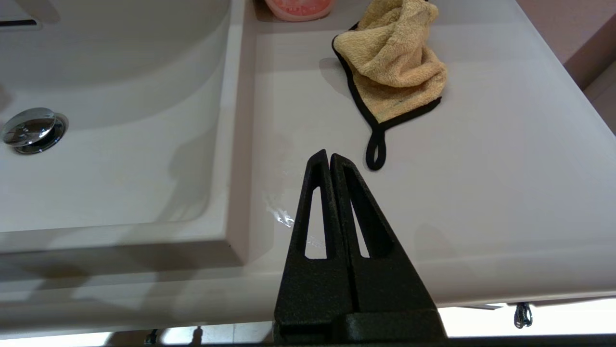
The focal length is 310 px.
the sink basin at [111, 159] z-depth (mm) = 356
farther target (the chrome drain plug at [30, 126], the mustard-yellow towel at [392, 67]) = chrome drain plug
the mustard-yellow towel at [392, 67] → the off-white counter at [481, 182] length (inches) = 5
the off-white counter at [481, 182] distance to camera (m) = 0.29
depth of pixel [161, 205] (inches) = 12
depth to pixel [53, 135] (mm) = 386
